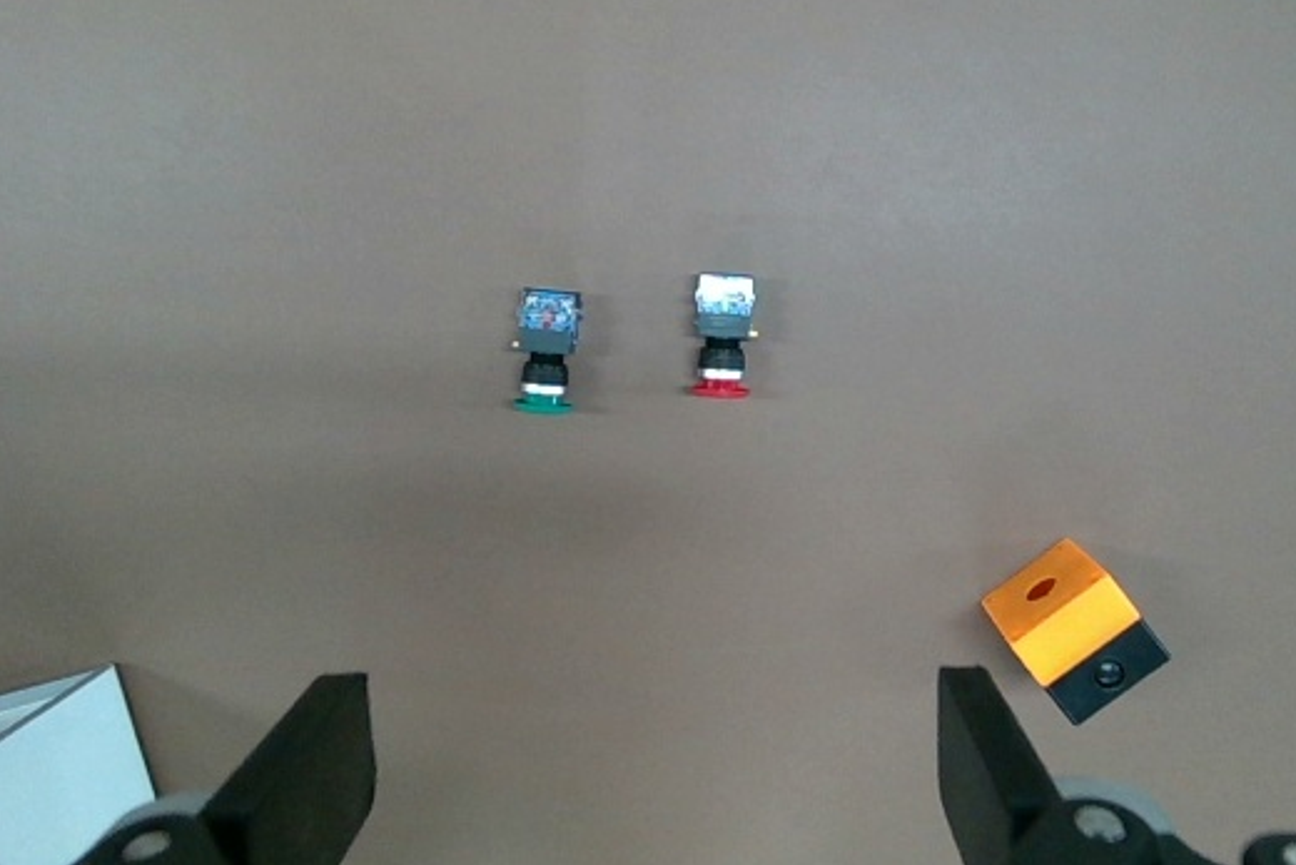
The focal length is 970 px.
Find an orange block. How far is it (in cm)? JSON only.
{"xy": [1057, 611], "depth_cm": 56.5}
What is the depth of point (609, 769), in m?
0.658
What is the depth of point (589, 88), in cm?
61.3
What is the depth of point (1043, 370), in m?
0.623
